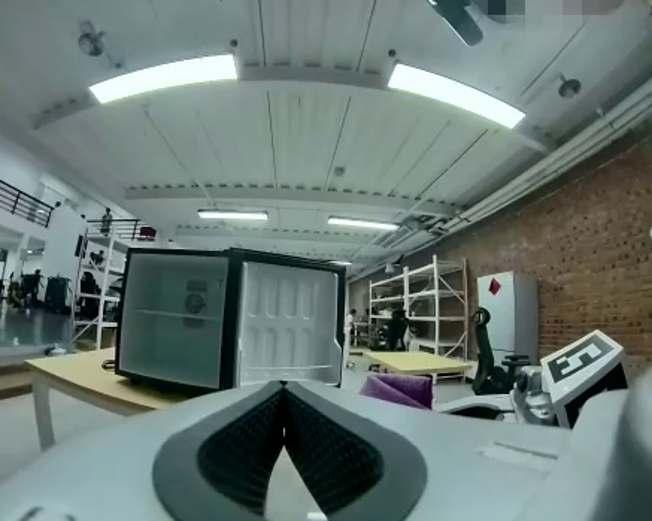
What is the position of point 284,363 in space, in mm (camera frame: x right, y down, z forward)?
(-121, 318, 642)

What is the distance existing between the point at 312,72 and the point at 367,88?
0.43 meters

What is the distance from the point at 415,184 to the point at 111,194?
4.83 meters

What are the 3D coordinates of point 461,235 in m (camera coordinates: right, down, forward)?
(2.377, -0.454, 3.779)

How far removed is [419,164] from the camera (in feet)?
9.05

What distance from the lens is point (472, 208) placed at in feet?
10.30

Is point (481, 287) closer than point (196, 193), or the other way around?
point (481, 287)

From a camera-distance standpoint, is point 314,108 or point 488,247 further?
point 488,247

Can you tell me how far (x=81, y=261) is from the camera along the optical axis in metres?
2.09

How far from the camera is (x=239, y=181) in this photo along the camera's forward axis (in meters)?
3.07

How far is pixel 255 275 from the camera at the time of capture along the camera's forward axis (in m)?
0.65

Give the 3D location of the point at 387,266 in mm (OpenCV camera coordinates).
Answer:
(1309, 121, 4848)

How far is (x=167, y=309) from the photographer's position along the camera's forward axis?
2.478 ft

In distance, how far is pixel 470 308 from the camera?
3.42 metres

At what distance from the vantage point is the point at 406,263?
5.26 meters

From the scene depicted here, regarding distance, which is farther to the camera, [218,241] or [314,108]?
[218,241]

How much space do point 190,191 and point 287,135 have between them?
75.21 inches

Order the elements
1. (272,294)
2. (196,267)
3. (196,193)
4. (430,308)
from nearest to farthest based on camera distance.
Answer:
1. (272,294)
2. (196,267)
3. (196,193)
4. (430,308)

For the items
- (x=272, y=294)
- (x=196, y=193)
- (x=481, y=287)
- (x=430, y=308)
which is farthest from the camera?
(x=430, y=308)

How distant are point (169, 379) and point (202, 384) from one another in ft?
0.38

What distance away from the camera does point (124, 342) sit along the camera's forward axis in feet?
1.78

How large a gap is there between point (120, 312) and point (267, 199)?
295.5 centimetres

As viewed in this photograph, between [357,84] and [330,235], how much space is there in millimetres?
3224
